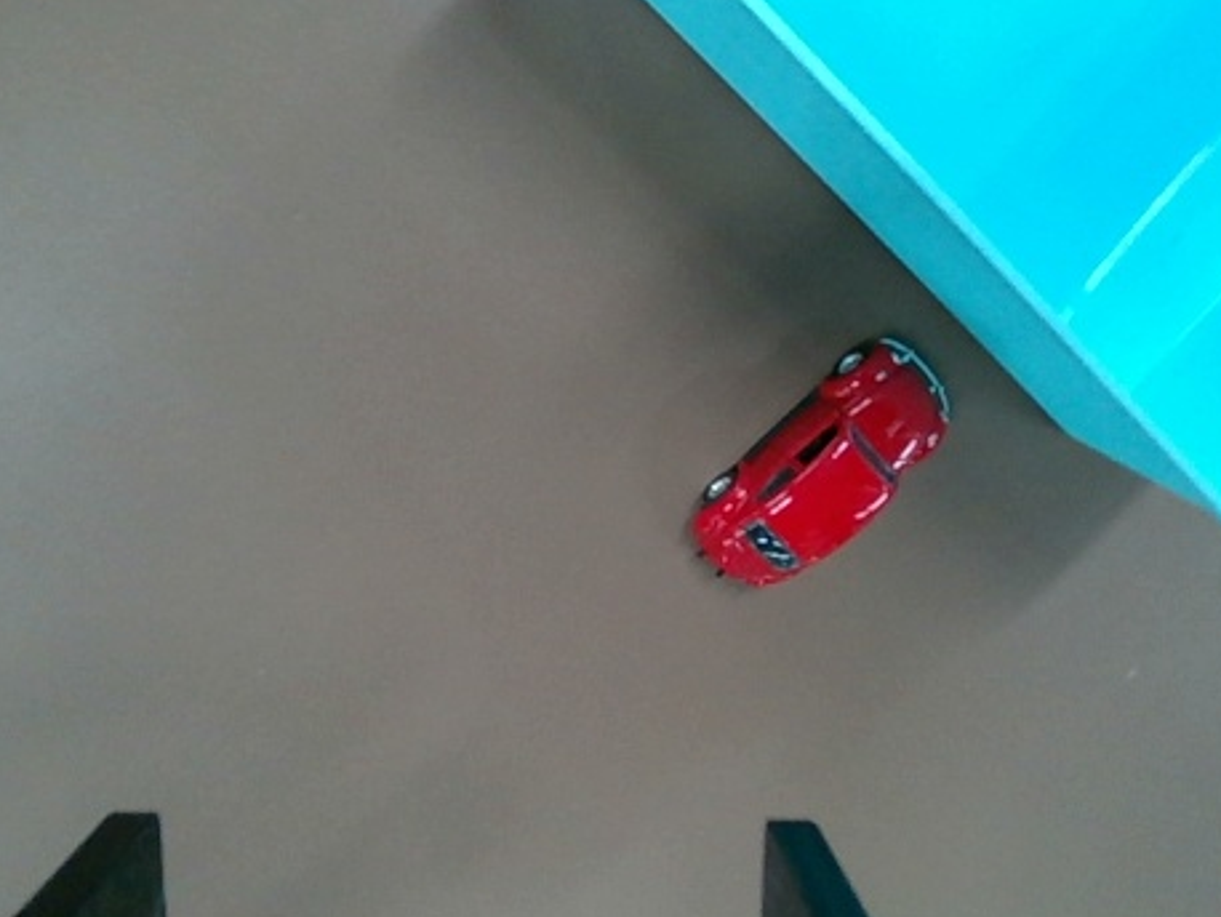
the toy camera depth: 0.38 m
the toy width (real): 0.05 m
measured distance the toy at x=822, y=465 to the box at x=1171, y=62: 0.21 m
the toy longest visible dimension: 0.11 m
